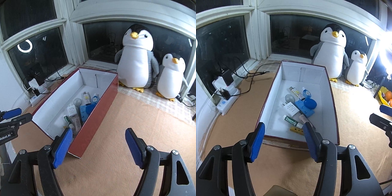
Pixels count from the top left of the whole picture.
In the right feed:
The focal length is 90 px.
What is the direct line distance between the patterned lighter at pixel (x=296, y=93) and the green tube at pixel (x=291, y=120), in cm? 12 centimeters.
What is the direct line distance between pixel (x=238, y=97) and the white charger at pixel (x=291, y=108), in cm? 24 centimeters.
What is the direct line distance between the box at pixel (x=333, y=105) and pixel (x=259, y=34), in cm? 55 centimeters.
